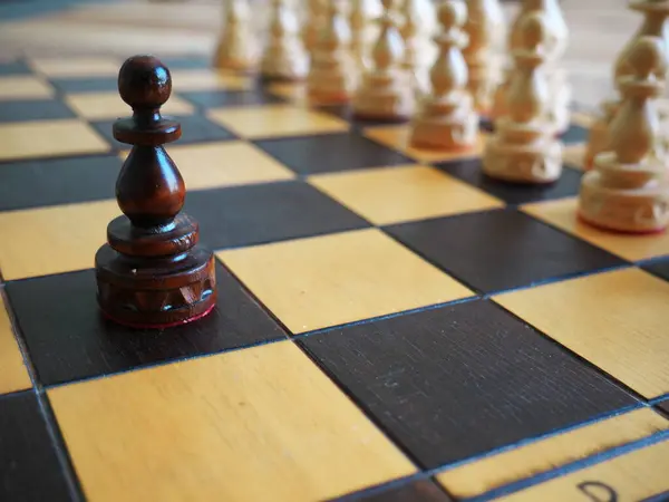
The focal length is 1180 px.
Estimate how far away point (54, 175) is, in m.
0.31
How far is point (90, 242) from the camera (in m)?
0.27
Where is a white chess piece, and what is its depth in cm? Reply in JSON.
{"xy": [525, 116], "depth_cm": 32.6}
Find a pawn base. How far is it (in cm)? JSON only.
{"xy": [154, 274], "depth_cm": 22.5}
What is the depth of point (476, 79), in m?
0.41
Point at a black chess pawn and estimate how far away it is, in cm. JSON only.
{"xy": [151, 216], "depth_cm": 22.5}
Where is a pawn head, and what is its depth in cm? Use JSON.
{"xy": [144, 83], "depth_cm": 21.7}
